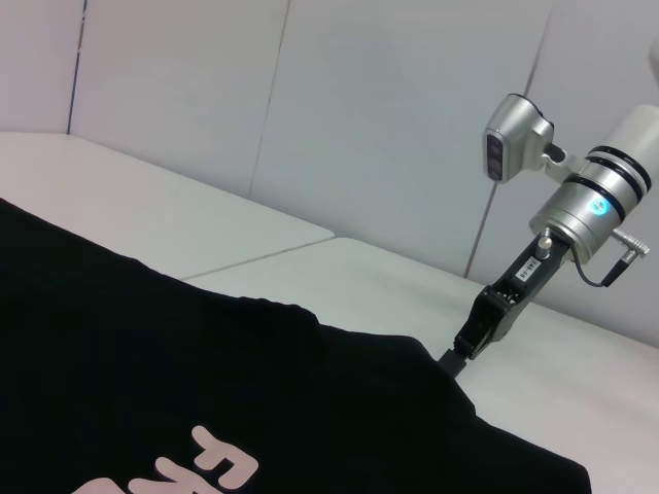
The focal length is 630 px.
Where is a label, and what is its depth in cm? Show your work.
Location: (531, 265)
Edges: (520, 279), (536, 259)
Span in pixels = sqrt((536 - 520)^2 + (279 - 259)^2) = 26 px
Actual span: about 2.2 cm
Depth = focal length * actual span / span in pixels = 630 * 2.2 / 26 = 53.3 cm
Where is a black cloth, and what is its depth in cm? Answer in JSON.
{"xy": [125, 357], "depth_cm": 44.3}
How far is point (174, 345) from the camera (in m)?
0.48
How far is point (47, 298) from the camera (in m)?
0.50
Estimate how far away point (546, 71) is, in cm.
81.1
